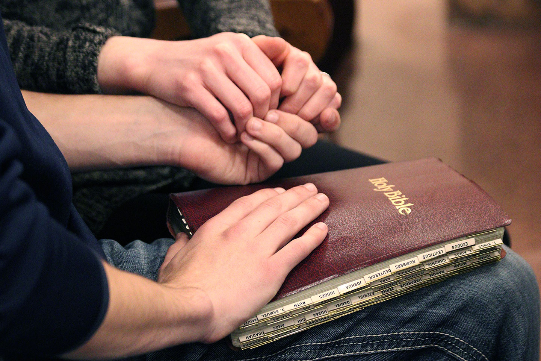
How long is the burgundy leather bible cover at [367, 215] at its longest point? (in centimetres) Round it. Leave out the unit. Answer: 22
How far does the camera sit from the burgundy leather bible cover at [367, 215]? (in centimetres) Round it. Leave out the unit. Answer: 39
